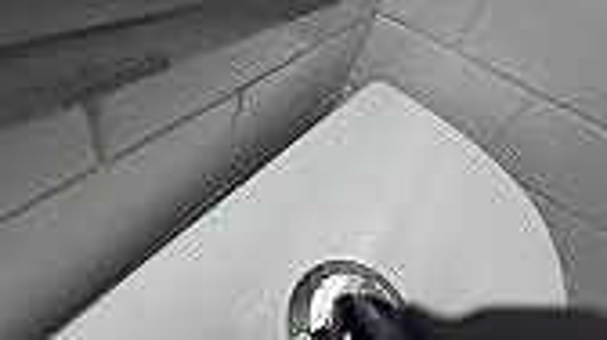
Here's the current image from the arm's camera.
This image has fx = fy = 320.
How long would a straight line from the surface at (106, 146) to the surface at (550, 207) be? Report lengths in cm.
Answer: Around 39.1 centimeters.
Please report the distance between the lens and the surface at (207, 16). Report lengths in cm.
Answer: Maybe 11.6 centimeters.
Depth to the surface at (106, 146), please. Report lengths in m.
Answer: 0.112 meters, roughly.
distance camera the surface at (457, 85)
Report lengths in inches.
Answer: It's 12.7 inches away.
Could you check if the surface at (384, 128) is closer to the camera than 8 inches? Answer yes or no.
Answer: no
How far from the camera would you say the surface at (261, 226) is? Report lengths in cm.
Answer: It's roughly 18.1 centimeters from the lens.
